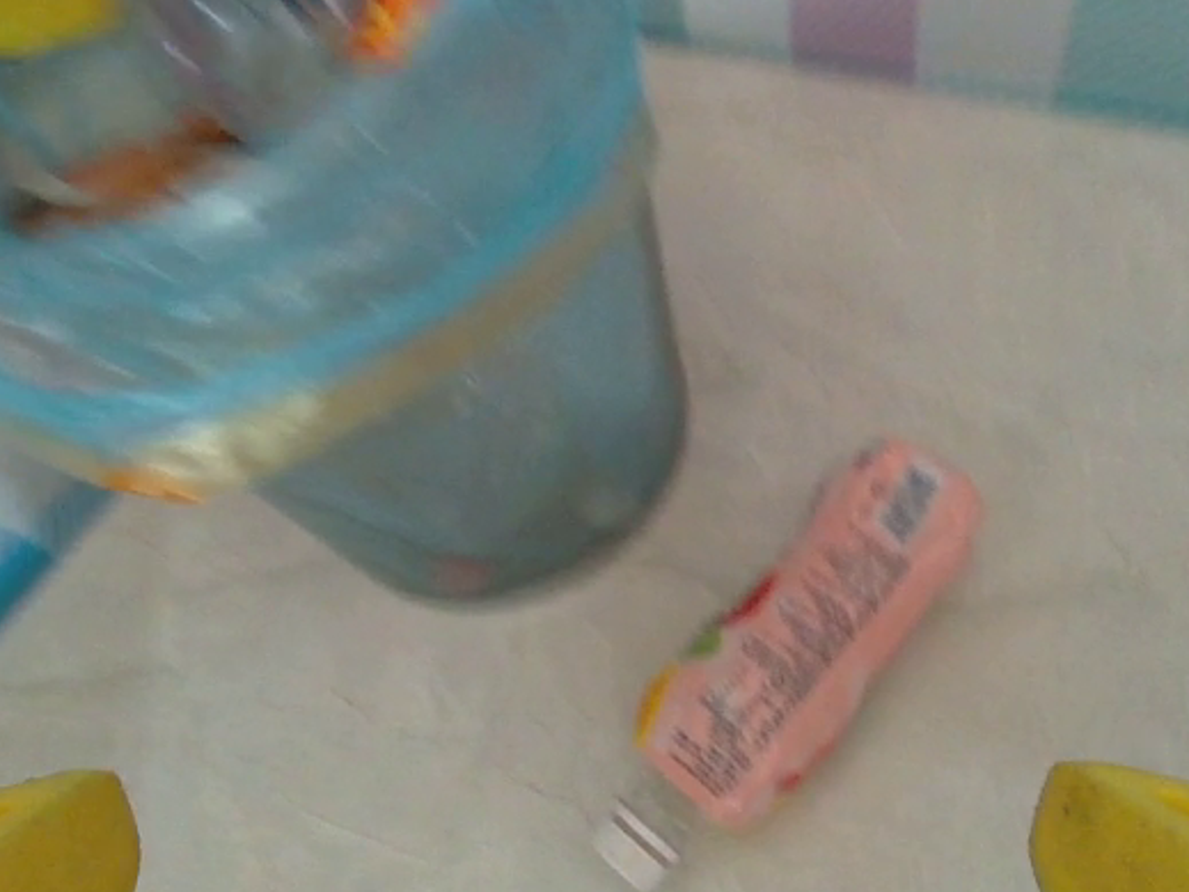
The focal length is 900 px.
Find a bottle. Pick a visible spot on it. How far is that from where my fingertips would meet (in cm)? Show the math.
Where the fingertips would meet: at (581, 815), depth ≈ 9.3 cm
Bottle: at (764, 695), depth ≈ 33.9 cm
Ahead = object depth − fingertip depth = 33.9 − 9.3 = 24.6 cm
Right of the fingertips ≈ 7.3 cm
Down from the fingertips ≈ 4.8 cm
Straight-line distance = √(ahead² + right² + down²) = √(24.6² + 7.3² + 4.8²) = 26.1 cm
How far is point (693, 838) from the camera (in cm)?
37.4
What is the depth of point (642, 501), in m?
0.440
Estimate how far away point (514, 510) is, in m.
0.373
